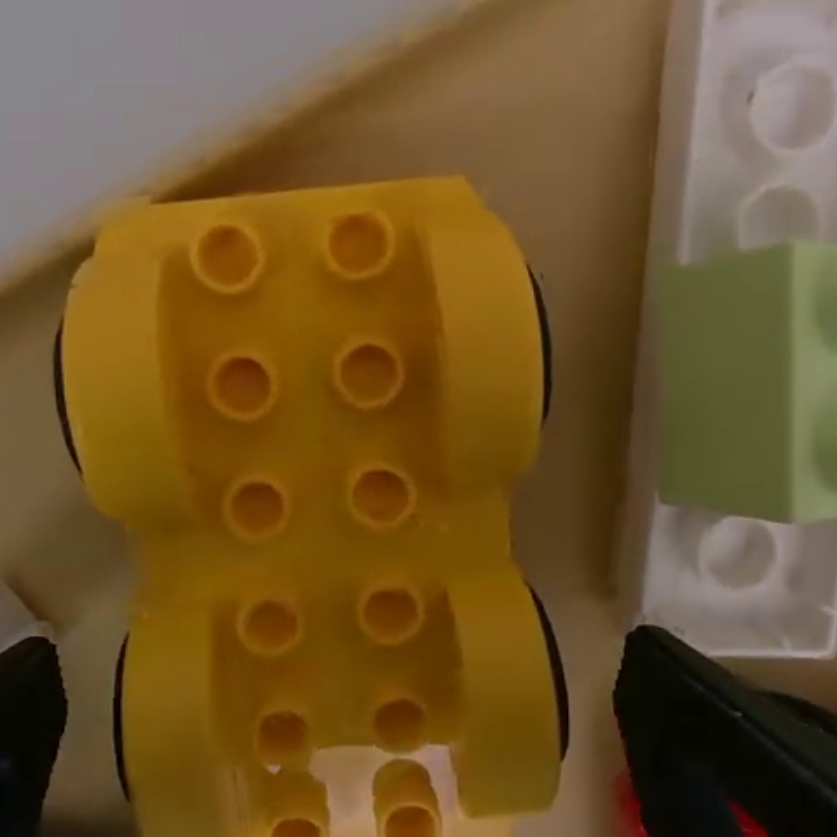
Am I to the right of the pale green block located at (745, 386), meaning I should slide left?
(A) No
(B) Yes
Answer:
(A) No
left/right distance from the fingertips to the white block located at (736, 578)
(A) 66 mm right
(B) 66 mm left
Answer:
(A) 66 mm right
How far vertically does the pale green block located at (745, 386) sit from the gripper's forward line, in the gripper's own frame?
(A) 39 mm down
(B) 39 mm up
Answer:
(B) 39 mm up
